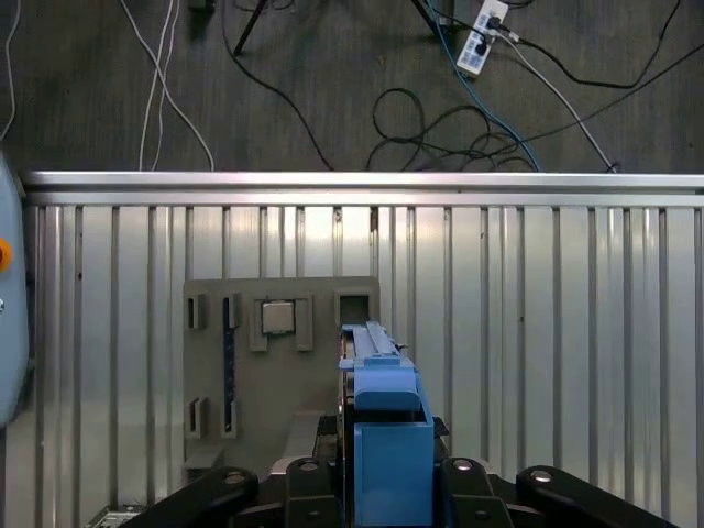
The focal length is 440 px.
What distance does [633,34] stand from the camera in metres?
1.363

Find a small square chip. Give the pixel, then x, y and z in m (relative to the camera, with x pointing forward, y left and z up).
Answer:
[277, 317], at (0.454, 0.074, -0.050)

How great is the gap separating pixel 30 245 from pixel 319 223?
313mm

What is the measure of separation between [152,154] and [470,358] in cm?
120.4

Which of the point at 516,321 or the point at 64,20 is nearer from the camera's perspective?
the point at 516,321

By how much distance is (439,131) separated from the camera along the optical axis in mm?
1335

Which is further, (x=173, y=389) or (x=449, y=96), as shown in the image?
(x=449, y=96)

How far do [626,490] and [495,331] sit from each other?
22.8cm

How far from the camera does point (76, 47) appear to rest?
1.325m

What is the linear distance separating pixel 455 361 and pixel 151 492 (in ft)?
1.177

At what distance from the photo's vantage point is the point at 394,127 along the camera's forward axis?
133.2cm

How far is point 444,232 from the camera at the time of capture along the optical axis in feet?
1.581

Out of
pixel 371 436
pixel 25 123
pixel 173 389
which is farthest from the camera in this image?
pixel 25 123

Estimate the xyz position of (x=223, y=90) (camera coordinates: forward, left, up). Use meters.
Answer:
(1.327, 0.383, 0.544)

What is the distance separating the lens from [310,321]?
0.456m

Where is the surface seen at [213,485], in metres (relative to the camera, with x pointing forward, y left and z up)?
(0.104, 0.032, -0.052)

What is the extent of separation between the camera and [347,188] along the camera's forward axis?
482mm

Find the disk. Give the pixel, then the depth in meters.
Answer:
(385, 441), 0.116 meters

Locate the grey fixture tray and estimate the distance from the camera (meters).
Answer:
(281, 375), 0.461 meters

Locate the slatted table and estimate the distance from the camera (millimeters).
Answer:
(550, 331), 477 millimeters

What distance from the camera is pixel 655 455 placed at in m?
0.476
